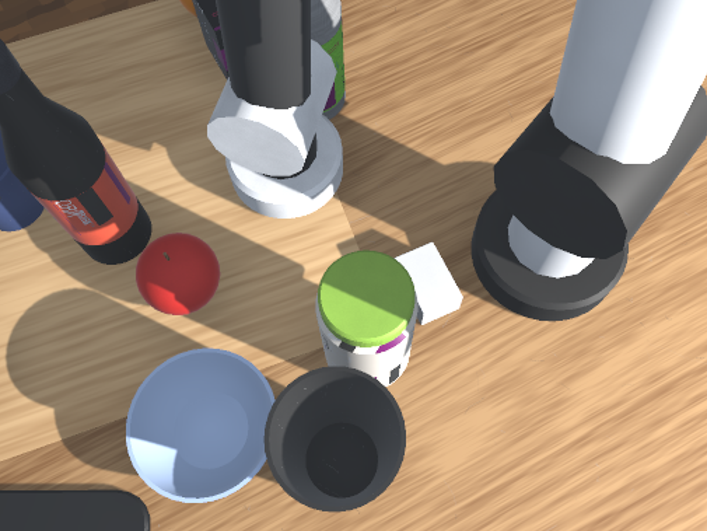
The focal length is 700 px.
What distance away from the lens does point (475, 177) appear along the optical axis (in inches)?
24.06

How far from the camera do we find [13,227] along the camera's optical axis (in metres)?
0.59

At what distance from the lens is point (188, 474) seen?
51.1 centimetres

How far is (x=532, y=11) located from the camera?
68.0cm

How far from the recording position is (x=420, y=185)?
60.9 cm

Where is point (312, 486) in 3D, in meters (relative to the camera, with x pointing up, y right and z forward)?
(-0.156, -0.029, 0.497)

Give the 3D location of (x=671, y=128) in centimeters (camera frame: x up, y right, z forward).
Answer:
(7.2, 16.7, 36.7)

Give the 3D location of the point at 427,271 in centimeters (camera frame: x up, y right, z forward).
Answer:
(-0.4, 5.8, 54.8)

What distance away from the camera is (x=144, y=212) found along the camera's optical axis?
58.5 cm

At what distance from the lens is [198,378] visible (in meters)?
0.54

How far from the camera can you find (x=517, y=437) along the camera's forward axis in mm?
526

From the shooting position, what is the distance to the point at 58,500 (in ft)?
1.66
